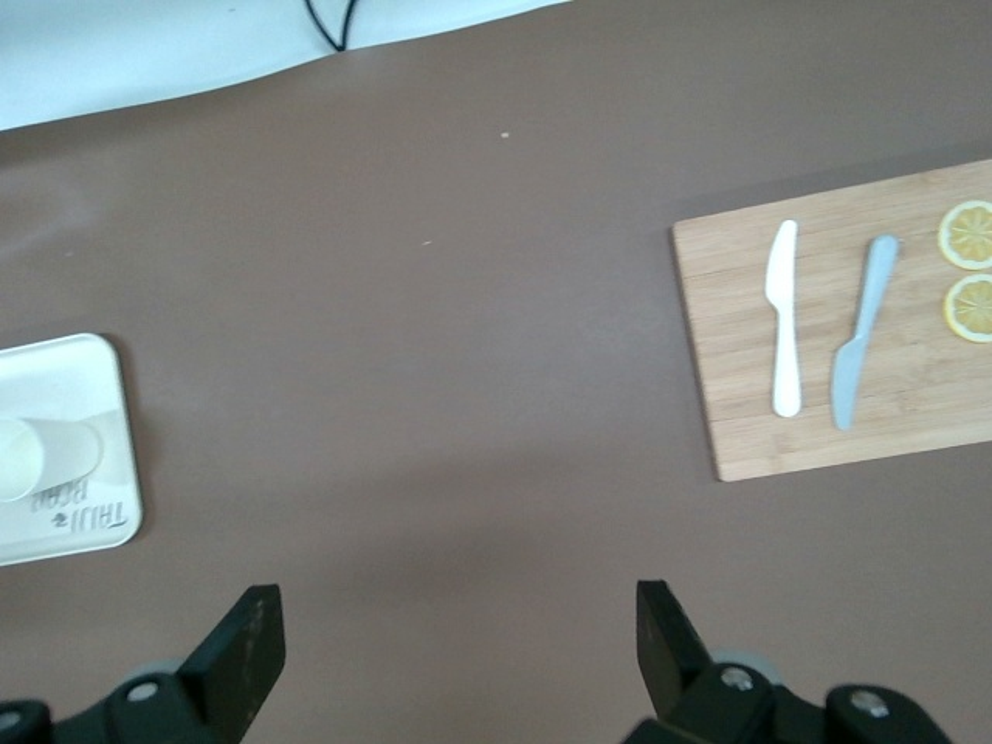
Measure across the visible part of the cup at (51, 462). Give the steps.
True span ≈ 6.3 cm
Edge pixels: (51, 420), (51, 487)
Span in pixels = 487 - 420 = 67 px
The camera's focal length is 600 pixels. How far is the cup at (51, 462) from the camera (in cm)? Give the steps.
Distance from the camera = focal length * true span / span in pixels = 600 * 6.3 / 67 = 56.4 cm
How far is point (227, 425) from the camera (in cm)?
60.0
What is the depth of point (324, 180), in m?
0.593
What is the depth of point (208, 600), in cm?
59.9
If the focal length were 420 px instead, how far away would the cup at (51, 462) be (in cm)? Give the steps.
Distance from the camera = focal length * true span / span in pixels = 420 * 6.3 / 67 = 39.5 cm
